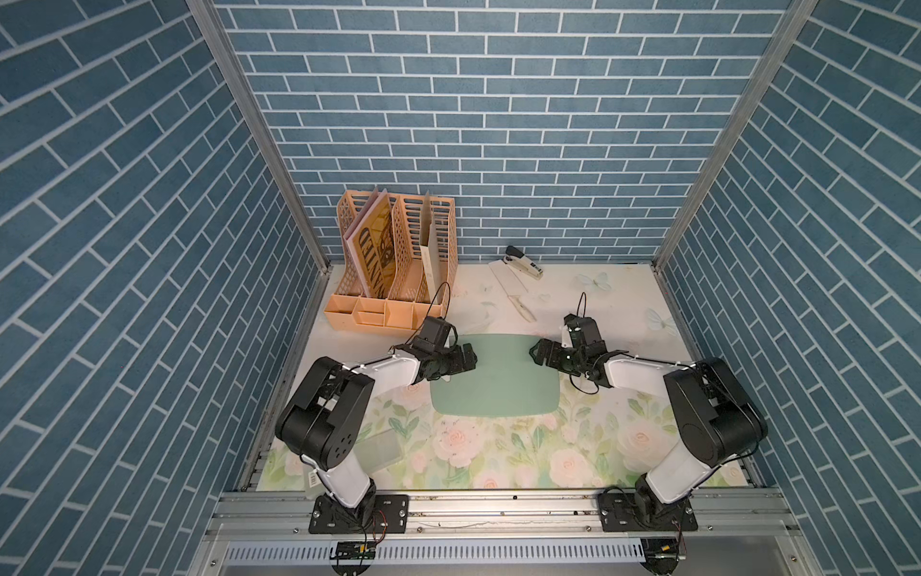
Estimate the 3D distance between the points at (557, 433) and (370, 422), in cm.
46.4
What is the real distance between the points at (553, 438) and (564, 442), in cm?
2.8
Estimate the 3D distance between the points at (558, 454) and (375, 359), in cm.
51.3
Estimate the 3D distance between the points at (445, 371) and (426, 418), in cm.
14.3
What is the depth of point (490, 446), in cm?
84.8
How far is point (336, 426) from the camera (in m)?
0.466
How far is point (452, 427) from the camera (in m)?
0.873
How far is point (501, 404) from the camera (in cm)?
91.3
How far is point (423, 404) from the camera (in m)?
0.909
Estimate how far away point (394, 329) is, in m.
1.019
